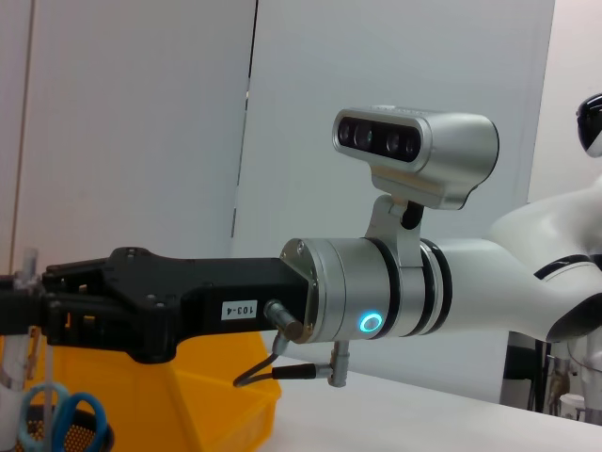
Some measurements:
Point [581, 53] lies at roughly 227.1 cm from the camera.
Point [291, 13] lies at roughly 81.5 cm from the camera.
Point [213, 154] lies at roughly 77.4 cm from the camera.
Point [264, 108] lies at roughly 83.2 cm from the camera.
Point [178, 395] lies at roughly 37.7 cm from the camera.
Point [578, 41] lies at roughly 227.4 cm from the camera.
